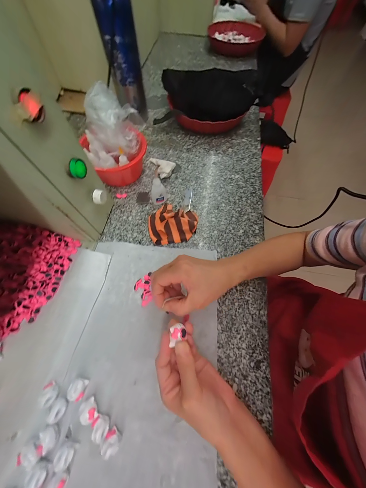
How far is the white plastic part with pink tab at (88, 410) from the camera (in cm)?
23.5
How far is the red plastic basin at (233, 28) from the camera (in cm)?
74.5
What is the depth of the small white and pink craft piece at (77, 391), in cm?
24.6
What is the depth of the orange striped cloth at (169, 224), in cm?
36.4
